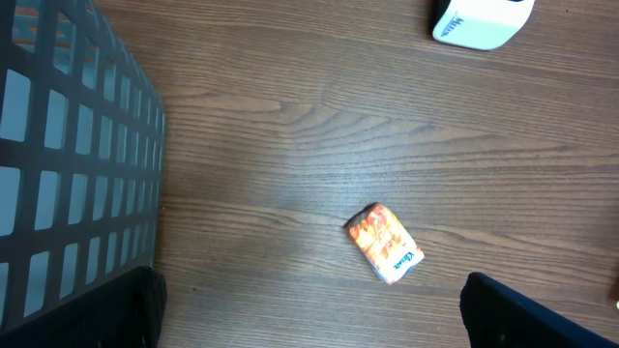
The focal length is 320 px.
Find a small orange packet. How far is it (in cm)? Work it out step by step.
Position in the image: (381, 237)
Edge pixels: (361, 210), (406, 272)
Apparent span = √((406 - 361)² + (272 - 210)²) = 77 px
True span ≈ 8.2 cm
Depth = focal length × true span / apparent span = 320 × 8.2 / 77 = 34.1 cm
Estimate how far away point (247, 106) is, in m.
0.361
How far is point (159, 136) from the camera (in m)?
0.307
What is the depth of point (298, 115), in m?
0.366
